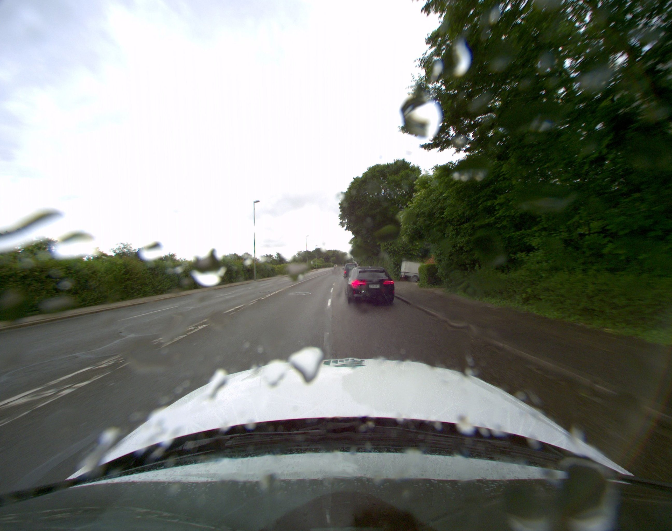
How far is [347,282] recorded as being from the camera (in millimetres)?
9269

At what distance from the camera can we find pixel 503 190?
732 cm

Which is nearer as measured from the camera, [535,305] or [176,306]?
[535,305]

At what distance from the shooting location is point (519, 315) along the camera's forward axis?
6.35 m

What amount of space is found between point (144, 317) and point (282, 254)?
57259 millimetres

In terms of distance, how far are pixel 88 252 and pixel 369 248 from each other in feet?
282

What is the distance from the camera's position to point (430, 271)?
47.8 ft

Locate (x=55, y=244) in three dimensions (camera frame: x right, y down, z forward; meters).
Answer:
(-74.99, -5.12, 66.16)

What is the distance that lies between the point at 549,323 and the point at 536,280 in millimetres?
1459

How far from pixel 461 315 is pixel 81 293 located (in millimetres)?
16529

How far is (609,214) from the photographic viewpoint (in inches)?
198

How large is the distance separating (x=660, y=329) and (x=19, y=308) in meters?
18.4

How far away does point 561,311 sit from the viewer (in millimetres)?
5894

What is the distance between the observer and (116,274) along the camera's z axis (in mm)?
14103

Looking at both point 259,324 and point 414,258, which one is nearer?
point 259,324

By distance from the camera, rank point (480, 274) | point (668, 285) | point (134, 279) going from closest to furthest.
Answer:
point (668, 285) → point (480, 274) → point (134, 279)

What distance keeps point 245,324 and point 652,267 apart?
8722 mm

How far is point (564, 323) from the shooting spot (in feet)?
17.5

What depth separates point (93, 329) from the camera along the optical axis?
22.9ft

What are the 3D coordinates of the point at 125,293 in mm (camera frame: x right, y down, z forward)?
(-12617, 1732, 14749)

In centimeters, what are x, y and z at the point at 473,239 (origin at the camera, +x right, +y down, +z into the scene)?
(492, -89, 930)

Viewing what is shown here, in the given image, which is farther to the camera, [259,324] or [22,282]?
[22,282]

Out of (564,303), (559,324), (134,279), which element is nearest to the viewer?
(559,324)
